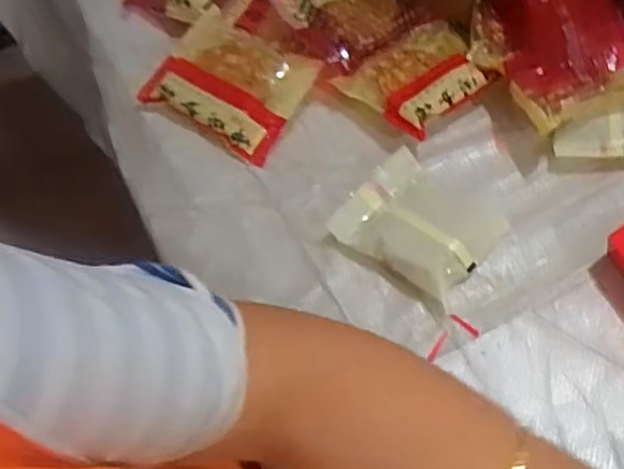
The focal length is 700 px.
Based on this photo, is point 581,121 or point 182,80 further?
point 182,80

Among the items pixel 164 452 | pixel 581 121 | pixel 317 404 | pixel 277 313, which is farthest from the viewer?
pixel 581 121

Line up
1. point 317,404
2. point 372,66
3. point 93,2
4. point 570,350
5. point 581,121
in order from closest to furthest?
point 317,404, point 570,350, point 581,121, point 372,66, point 93,2

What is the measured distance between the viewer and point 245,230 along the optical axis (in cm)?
61.0

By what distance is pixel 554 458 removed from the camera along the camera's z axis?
1.144 feet

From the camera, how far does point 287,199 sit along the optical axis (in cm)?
61.9

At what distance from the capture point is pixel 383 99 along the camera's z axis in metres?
0.627

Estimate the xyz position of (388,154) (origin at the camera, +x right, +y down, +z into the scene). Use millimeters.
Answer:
(67, -69, 604)

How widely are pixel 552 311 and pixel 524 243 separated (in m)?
0.065

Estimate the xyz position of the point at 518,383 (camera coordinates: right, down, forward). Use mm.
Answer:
(150, 108, 484)

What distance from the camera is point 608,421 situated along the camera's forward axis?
466 millimetres

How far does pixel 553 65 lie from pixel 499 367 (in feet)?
0.845

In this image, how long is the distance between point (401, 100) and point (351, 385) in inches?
13.35

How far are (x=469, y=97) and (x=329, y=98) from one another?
0.127 metres

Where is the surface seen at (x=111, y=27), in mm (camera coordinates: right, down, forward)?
(-187, -198, 745)

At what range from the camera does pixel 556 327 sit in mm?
507

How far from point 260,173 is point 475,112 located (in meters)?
0.201

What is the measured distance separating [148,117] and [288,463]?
401mm

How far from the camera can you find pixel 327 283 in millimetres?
551

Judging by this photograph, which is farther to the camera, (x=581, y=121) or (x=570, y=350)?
(x=581, y=121)

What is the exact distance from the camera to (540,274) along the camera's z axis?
0.537 m

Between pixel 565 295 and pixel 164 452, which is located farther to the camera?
pixel 565 295

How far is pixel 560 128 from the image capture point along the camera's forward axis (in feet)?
1.888
